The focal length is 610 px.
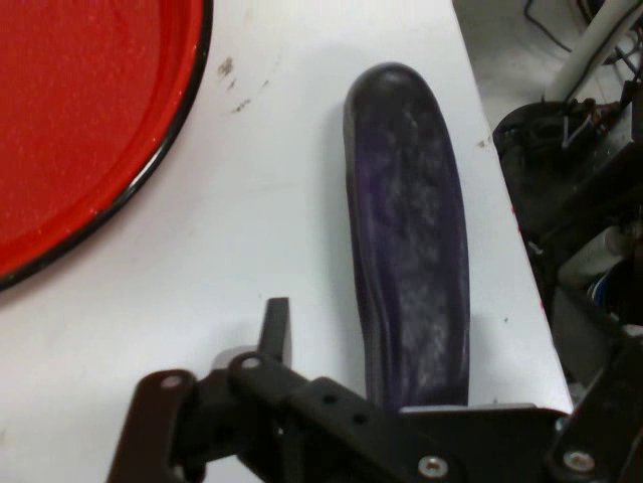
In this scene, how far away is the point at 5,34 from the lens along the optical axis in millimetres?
273

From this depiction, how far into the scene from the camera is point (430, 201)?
0.232 m

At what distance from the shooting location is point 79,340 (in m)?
0.244

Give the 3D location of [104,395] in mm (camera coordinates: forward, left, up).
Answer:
(238, 84, -60)

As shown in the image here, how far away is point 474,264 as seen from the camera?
0.262 m

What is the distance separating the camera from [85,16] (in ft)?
0.909

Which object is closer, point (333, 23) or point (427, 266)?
point (427, 266)

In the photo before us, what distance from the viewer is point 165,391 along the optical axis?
0.126m

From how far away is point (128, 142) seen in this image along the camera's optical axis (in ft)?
0.856

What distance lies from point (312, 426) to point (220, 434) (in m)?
0.032

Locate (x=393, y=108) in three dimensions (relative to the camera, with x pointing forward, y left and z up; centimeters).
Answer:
(24.3, -2.8, 5.3)

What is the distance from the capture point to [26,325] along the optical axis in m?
0.246

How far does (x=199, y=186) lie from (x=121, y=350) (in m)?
0.076

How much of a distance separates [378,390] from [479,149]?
0.415 ft

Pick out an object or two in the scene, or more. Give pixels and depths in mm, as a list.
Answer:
- red plate (60,151): 259 mm
- dark purple eggplant (412,252): 226 mm
